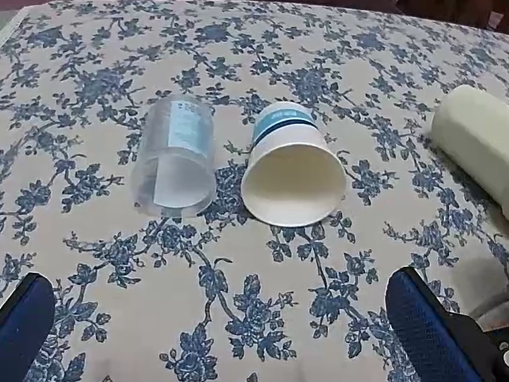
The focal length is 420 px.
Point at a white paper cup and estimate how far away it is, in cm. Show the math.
Position in the image: (295, 181)
Edge pixels: (250, 156), (345, 177)
Size in pixels = sqrt((345 - 250)^2 + (177 - 156)^2) = 97 px
True size: about 6.6 cm
Depth = focal length * true size / size in pixels = 420 * 6.6 / 97 = 28.6 cm
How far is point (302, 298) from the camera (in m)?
0.246
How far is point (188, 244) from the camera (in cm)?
27.7
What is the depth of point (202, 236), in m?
0.283
